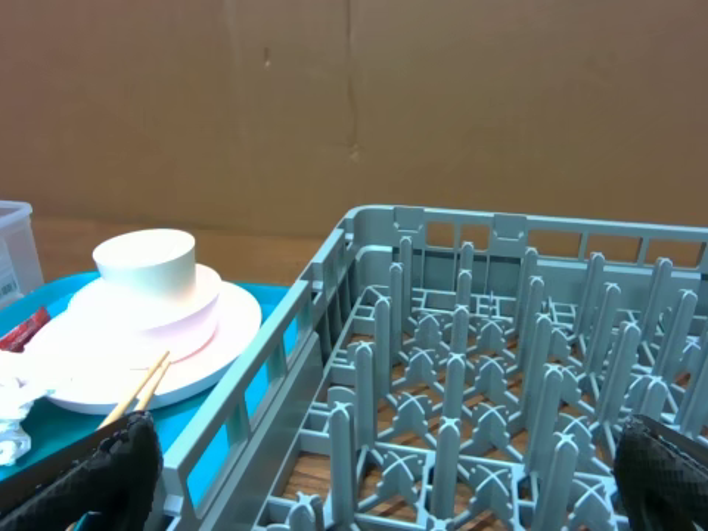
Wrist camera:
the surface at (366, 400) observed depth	0.297 metres
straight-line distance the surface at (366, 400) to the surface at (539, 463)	0.108 metres
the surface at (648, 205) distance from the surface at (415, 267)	0.303 metres
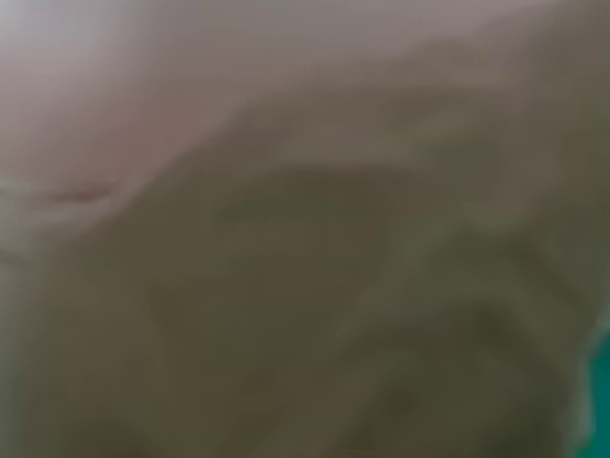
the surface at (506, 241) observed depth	0.086 metres
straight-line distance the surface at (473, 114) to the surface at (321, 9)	0.019 metres
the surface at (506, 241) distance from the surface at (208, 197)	0.029 metres
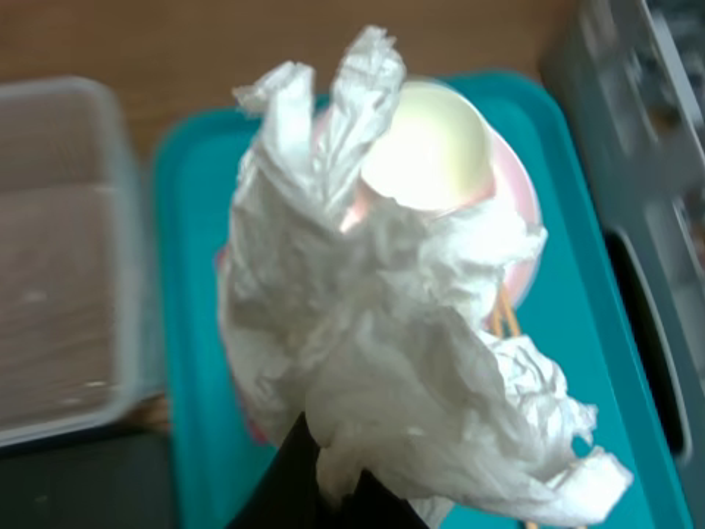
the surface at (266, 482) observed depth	0.064 metres
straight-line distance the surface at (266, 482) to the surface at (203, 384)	0.265 metres
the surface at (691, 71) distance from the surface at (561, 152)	0.088 metres
